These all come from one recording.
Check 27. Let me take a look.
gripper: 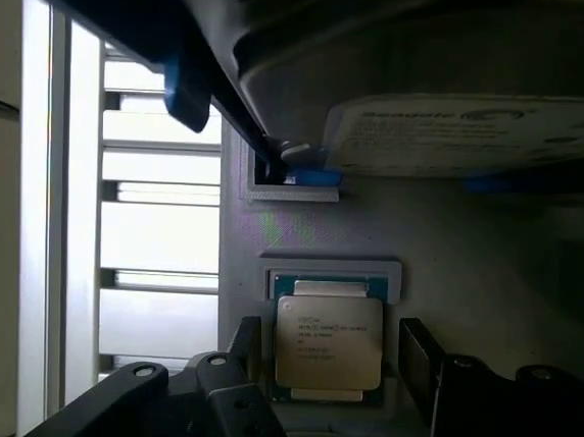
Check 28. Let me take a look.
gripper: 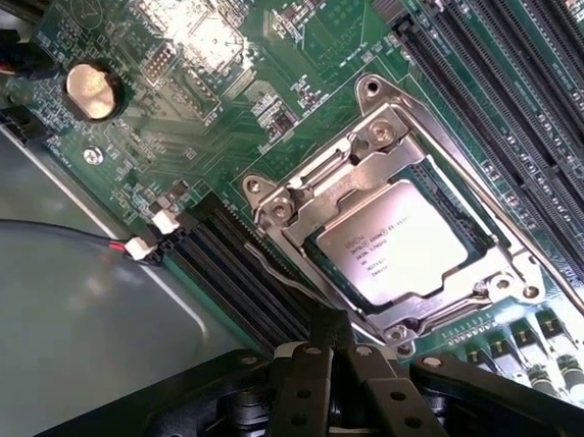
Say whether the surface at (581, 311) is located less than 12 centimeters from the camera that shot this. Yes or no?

No

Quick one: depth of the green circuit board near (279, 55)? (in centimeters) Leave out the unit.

13.3

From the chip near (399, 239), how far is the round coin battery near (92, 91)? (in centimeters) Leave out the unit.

12.7

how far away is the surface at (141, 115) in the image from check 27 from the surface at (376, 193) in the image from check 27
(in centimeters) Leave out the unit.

10.6

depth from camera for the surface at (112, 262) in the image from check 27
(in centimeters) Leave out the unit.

17.7

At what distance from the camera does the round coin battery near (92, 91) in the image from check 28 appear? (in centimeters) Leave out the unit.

15.1

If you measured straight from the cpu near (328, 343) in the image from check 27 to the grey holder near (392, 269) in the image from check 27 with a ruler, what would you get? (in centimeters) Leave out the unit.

3.7

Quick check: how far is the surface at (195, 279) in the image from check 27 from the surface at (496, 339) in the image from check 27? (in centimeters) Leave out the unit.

13.0

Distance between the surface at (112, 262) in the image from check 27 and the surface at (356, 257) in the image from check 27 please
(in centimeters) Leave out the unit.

10.6

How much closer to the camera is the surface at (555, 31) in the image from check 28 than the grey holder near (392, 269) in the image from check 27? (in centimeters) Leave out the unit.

4.6

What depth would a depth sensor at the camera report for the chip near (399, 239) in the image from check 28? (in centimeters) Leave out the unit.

14.4

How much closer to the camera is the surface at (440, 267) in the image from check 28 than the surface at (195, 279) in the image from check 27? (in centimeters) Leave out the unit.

3.1

